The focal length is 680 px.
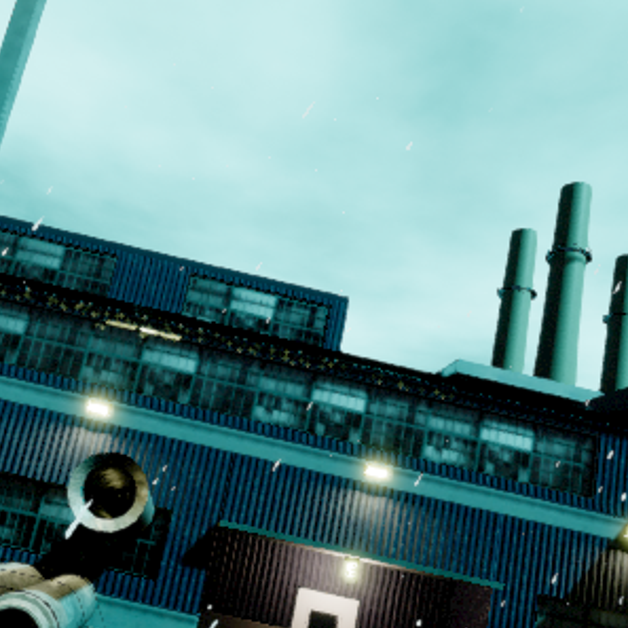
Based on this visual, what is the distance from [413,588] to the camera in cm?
1607

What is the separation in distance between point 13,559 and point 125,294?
7795 millimetres

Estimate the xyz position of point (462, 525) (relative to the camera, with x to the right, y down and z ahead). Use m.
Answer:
(3.16, 4.68, 14.82)

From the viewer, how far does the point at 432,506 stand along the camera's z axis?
48.6 feet

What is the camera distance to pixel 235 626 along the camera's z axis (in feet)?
48.8

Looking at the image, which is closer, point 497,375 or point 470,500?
point 470,500

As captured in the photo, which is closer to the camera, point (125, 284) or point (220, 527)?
point (220, 527)

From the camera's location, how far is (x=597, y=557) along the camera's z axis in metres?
15.2

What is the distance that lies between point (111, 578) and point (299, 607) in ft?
15.8

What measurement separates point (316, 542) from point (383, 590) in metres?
3.50

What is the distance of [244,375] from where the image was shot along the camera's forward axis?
1503cm

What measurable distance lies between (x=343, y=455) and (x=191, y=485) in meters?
3.39

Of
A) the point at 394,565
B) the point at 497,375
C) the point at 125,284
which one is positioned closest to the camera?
the point at 394,565

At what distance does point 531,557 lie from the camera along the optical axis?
14.9 metres

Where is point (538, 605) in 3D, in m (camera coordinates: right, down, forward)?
(4.78, 6.38, 14.73)

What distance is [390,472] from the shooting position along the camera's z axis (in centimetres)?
1486

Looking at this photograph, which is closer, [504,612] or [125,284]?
[504,612]

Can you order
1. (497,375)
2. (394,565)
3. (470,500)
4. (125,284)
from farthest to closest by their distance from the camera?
(497,375) > (125,284) > (470,500) > (394,565)

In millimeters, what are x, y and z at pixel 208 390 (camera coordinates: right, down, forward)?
(-2364, 1761, 14737)

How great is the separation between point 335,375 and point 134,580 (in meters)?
6.25

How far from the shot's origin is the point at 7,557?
12.5 metres

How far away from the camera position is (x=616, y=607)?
49.0 ft

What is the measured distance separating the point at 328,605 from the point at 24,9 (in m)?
13.9
